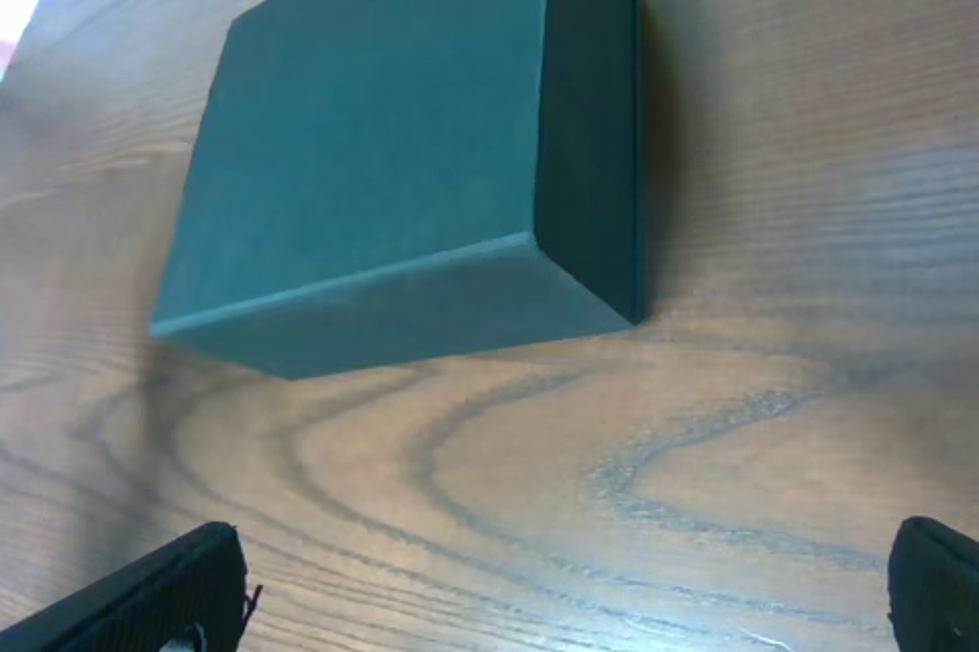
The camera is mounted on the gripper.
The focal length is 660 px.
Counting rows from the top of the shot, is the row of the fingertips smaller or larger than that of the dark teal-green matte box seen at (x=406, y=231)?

larger

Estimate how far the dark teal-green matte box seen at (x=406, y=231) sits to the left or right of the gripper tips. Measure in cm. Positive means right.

-5.2

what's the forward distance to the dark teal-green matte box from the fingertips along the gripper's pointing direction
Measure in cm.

14.6

